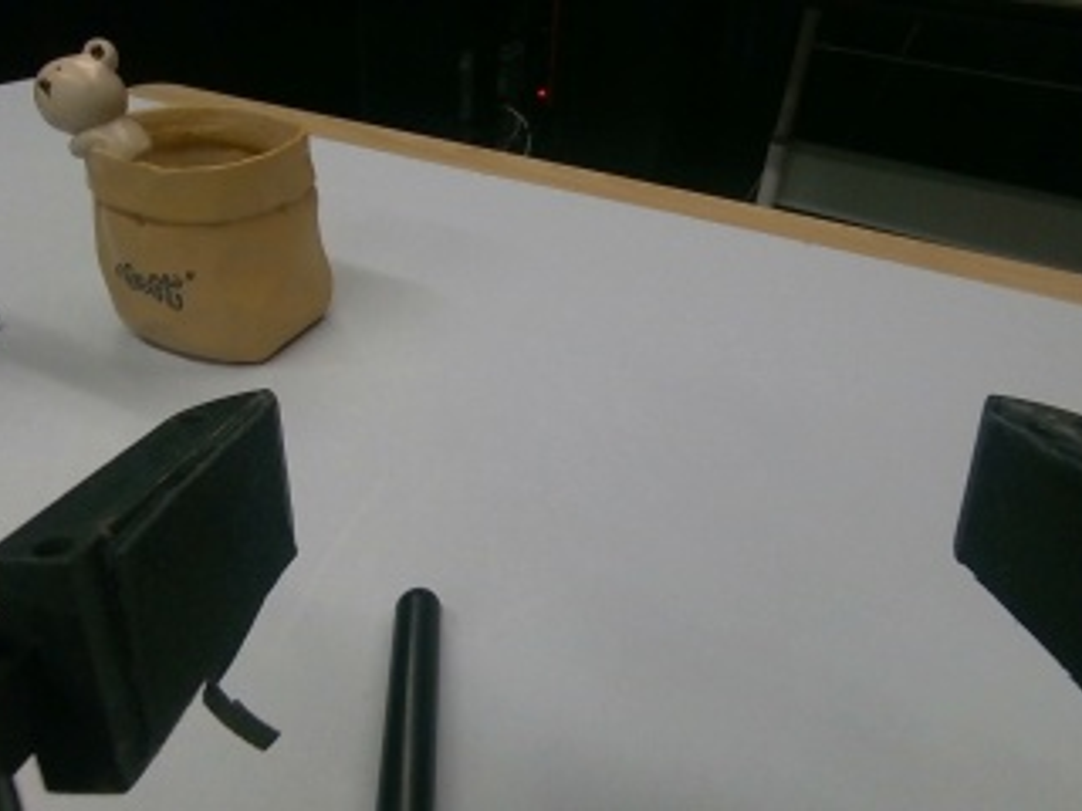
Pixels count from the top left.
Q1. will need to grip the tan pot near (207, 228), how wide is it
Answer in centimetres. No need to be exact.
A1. Roughly 8 centimetres.

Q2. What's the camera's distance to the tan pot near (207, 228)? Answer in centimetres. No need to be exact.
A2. The camera is 25 centimetres from the tan pot near (207, 228).

